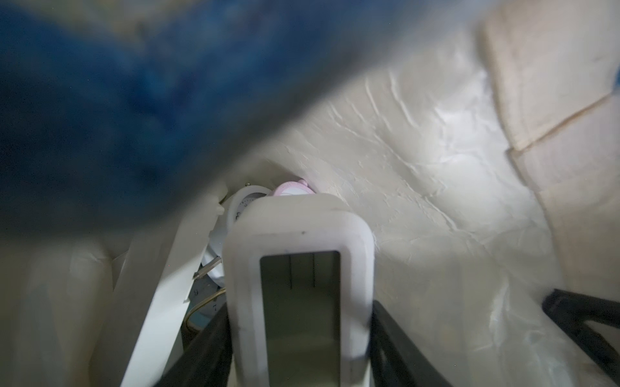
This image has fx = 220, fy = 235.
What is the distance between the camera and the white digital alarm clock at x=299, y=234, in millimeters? 73 mm
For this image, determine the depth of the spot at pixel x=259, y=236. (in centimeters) 7.3 cm
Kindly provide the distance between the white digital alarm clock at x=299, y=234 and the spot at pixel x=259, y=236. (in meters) 0.013 m
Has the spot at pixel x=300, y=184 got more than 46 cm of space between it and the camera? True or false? False
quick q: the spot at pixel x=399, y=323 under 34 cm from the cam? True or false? True
